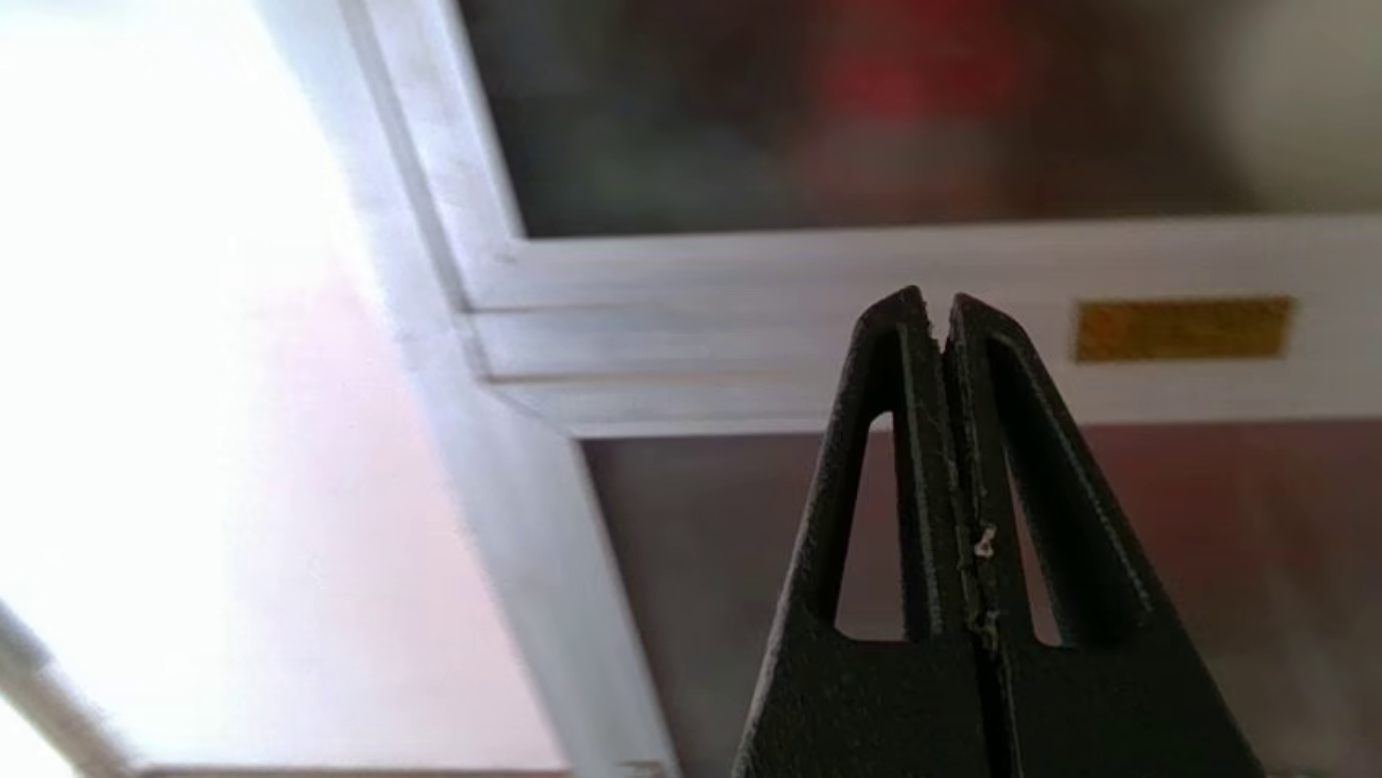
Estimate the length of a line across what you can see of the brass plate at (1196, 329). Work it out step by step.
True size ≈ 9.3 cm
Edge pixels: (1074, 332), (1290, 327)
Size in pixels = √((1290 − 1074)² + (332 − 327)²) = 216 px
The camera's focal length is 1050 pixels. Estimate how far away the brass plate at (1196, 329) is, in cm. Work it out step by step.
Depth = focal length × true size / size in pixels = 1050 × 9.3 / 216 = 45.2 cm
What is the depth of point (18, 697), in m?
1.04
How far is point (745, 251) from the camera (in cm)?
43.9
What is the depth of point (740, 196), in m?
0.42
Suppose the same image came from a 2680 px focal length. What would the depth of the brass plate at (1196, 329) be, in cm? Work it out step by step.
Depth = focal length × true size / size in pixels = 2680 × 9.3 / 216 = 115.4 cm
